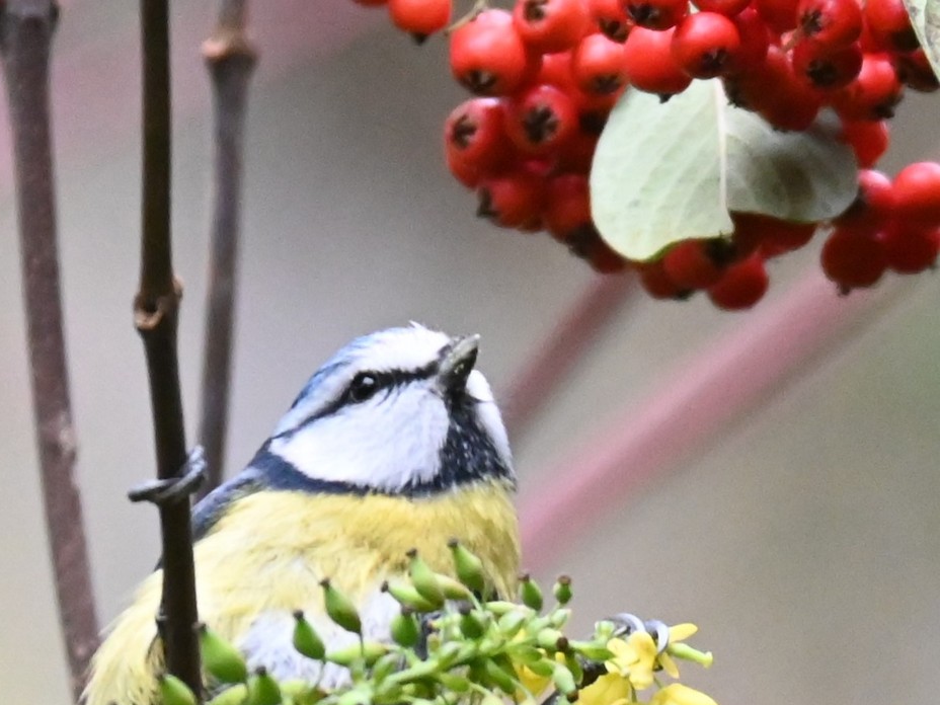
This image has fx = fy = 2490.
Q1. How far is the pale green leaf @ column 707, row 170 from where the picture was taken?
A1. 268 mm or so.

